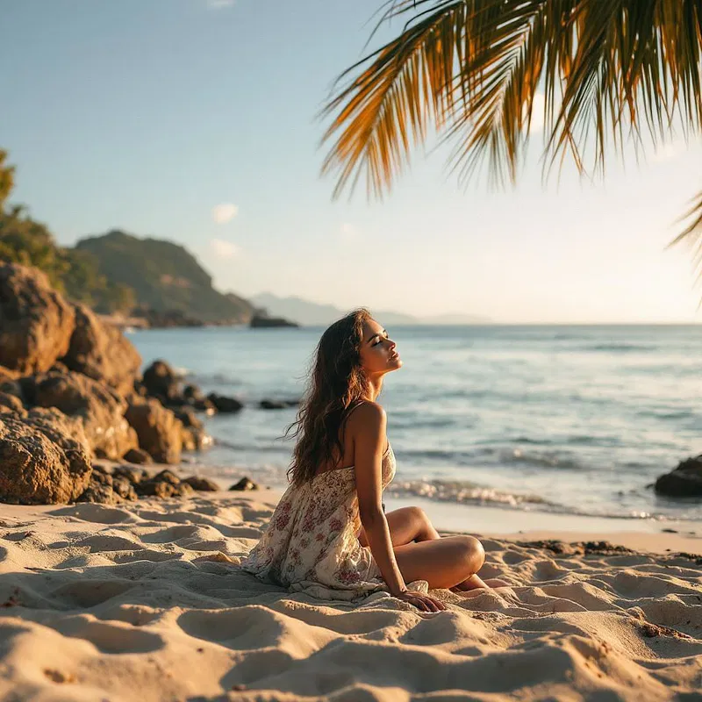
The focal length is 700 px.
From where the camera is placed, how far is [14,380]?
8.93 m

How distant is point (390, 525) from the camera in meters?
4.01

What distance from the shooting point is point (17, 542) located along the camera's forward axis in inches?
151

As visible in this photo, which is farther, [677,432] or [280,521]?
[677,432]

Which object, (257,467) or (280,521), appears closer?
(280,521)

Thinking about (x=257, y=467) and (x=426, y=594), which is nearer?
(x=426, y=594)

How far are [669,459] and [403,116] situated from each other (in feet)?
27.7

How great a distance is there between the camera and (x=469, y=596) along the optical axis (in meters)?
3.78

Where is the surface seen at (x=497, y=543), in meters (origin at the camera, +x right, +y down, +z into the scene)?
(1.16, 1.52, 5.51)

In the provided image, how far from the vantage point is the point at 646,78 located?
4414 millimetres

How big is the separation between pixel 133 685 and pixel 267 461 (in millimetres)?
8939

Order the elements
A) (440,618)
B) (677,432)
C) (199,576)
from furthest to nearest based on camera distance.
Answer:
(677,432) → (199,576) → (440,618)

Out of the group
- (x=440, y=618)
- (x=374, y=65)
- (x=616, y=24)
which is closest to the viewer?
(x=440, y=618)

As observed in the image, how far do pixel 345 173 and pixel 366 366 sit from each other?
2.76 m

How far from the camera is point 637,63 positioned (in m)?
4.31

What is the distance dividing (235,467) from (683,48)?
7947mm

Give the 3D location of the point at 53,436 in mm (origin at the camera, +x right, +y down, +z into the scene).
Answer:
(-2392, 687, 5617)

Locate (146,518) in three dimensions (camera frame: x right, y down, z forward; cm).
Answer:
(-151, 124, 517)

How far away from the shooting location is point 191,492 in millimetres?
6934

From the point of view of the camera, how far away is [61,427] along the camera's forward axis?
259 inches

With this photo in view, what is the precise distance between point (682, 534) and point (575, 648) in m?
4.61

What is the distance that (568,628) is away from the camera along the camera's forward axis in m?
3.02

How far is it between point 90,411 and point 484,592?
6327 millimetres
